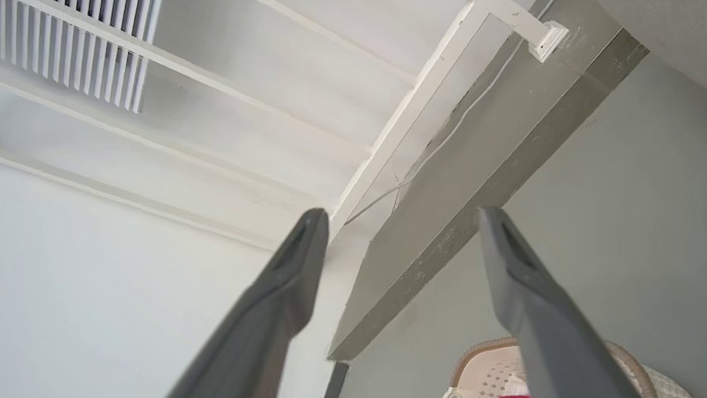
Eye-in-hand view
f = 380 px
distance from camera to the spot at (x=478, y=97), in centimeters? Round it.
Approximately 91 cm
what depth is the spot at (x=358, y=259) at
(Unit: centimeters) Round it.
Approximately 120 cm
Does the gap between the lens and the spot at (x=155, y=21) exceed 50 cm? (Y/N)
Y
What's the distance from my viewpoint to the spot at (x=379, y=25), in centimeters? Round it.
Approximately 93 cm
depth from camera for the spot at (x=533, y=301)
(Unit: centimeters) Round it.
Approximately 8 cm
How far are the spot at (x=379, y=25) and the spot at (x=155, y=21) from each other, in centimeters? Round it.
Approximately 49 cm
